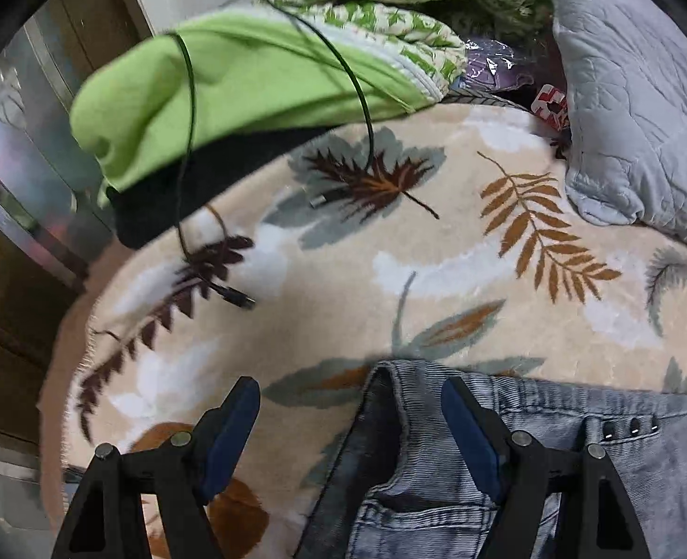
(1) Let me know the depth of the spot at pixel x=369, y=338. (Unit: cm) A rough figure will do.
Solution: Approximately 18 cm.
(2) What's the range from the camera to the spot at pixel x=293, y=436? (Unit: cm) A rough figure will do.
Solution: About 15 cm.
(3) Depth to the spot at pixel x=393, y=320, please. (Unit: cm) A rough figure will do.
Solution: 18 cm or so.
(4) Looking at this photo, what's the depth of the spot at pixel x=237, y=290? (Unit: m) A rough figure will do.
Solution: About 0.20 m.
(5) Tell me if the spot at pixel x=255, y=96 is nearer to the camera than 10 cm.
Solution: No.
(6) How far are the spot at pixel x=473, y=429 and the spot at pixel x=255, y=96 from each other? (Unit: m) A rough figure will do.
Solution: 0.26 m
